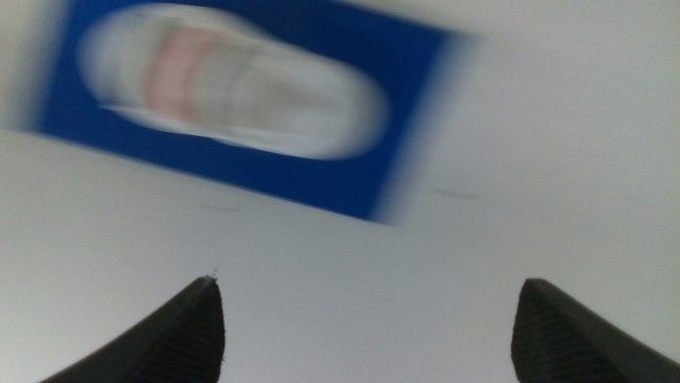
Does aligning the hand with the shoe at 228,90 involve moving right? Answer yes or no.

No.

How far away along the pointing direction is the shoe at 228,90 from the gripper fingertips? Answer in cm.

Around 13.9 cm to go.

